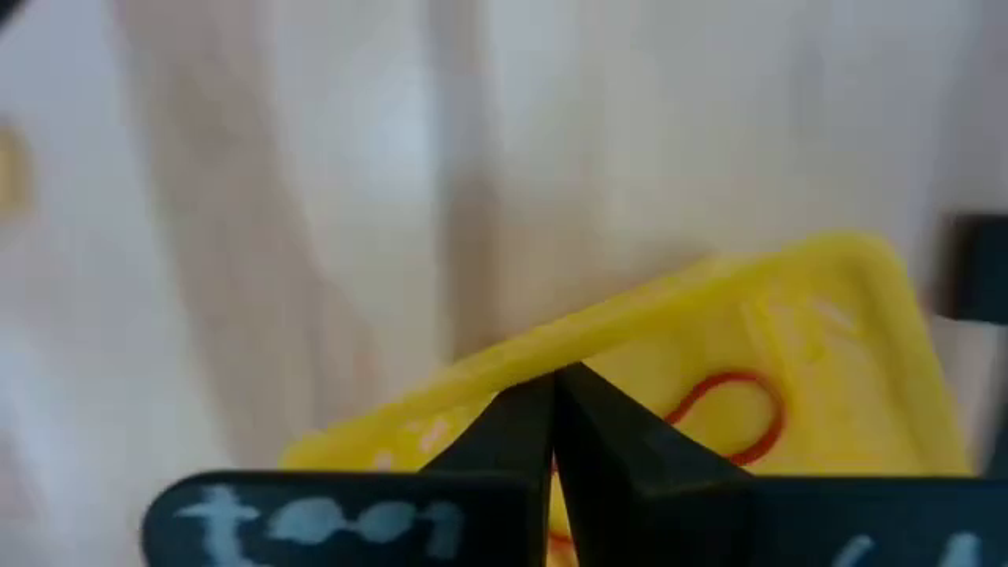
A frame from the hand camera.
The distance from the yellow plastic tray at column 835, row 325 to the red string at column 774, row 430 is 32 millimetres.
